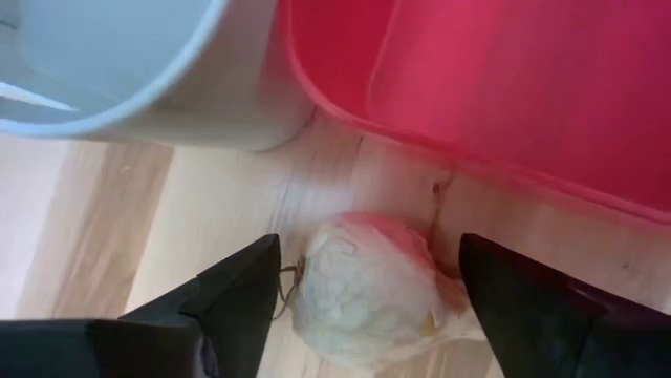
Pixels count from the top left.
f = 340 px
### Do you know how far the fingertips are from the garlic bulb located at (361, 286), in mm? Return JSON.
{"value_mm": 23}

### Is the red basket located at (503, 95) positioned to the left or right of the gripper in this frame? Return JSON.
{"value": "right"}

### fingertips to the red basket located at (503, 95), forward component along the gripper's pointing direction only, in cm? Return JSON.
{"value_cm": 1.8}

